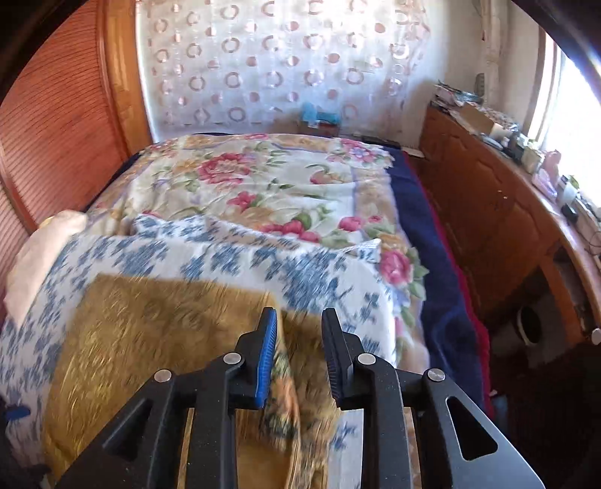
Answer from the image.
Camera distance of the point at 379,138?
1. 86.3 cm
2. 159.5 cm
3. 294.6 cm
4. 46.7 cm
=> 2.
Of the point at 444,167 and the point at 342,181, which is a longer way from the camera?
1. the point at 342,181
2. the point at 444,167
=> 2.
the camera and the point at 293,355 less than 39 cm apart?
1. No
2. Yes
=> 2.
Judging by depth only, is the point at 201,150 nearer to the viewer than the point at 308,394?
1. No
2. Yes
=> 1.
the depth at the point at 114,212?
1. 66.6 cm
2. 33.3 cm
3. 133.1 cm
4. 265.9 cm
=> 1.
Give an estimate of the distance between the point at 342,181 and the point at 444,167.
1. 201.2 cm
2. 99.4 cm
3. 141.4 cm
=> 2.
